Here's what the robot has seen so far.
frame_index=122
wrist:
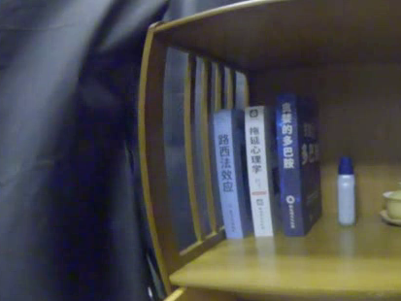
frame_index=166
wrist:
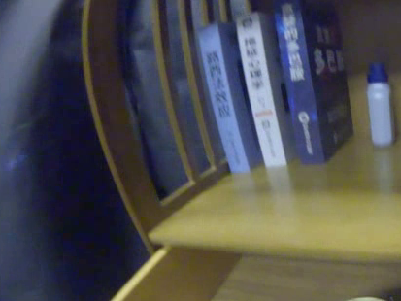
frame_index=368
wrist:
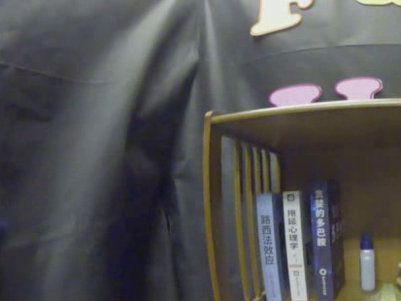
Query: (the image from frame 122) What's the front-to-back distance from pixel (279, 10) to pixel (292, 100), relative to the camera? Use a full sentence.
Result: Behind pixel (279, 10), at a greater camera distance, sits pixel (292, 100), by 13.3cm.
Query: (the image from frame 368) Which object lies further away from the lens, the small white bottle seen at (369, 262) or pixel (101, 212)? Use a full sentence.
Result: Comparing the small white bottle seen at (369, 262) with pixel (101, 212), the object at greater depth is pixel (101, 212).
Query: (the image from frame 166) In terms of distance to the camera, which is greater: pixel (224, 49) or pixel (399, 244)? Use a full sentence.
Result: As for pixel (224, 49) and pixel (399, 244), the farther away is pixel (224, 49).
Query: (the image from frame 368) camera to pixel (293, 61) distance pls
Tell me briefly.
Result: From the lens, pixel (293, 61) is about 92.2cm away.
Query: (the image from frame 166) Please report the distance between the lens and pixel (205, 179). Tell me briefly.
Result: The z-distance from the camera to pixel (205, 179) is 43.0cm.
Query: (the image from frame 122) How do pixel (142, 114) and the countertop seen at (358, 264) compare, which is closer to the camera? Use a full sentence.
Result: Between pixel (142, 114) and the countertop seen at (358, 264), the one that comes first in depth is the countertop seen at (358, 264).
